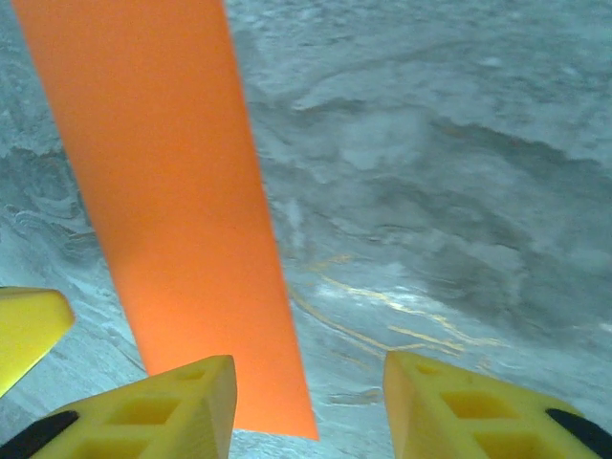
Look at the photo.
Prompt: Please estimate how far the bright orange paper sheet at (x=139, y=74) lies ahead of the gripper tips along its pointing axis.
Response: Around 76 millimetres.

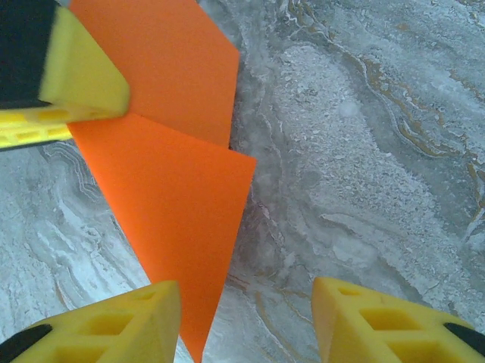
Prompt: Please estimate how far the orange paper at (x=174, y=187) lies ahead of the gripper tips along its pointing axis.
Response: Around 49 millimetres.

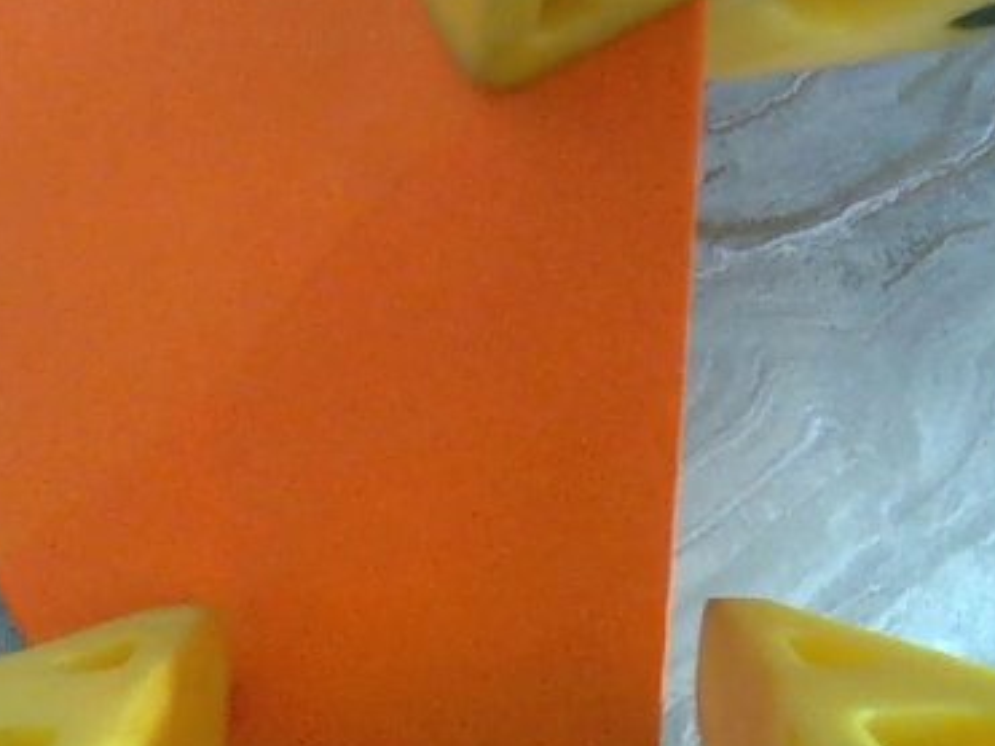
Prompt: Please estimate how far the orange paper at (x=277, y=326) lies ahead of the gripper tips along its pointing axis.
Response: Around 16 millimetres.

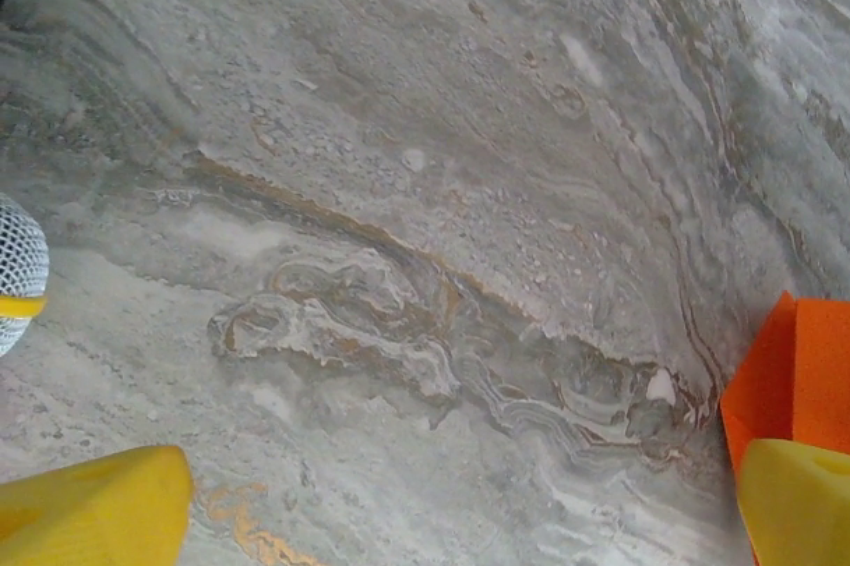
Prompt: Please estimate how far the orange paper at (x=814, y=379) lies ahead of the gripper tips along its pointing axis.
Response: Around 165 millimetres.

